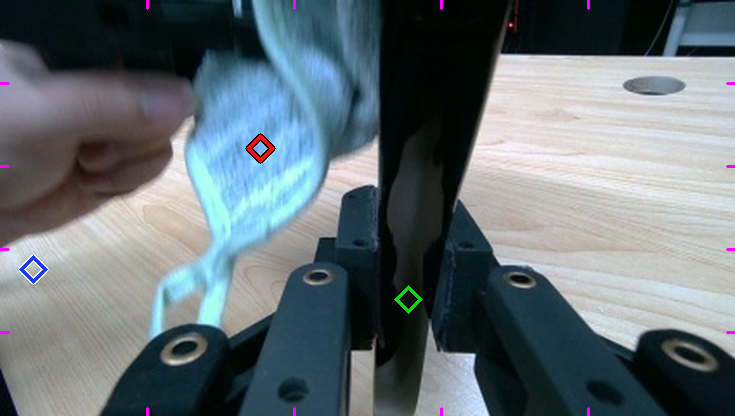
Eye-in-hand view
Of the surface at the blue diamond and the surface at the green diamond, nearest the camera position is the surface at the green diamond.
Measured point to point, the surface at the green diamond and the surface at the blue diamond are thirty-seven centimetres apart.
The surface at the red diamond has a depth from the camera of thirteen centimetres.
